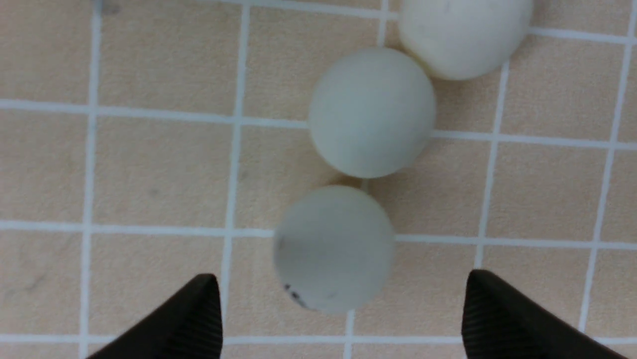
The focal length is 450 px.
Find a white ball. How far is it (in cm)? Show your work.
Position in the image: (372, 107)
Opposite edges: (371, 48), (371, 177)
Apparent size = 177 − 48 = 129 px
Actual size ≈ 3.9 cm
Depth = focal length × actual size / apparent size = 450 × 3.9 / 129 = 13.6 cm
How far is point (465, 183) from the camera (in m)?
0.172
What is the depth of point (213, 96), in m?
0.156
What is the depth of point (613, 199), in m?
0.181
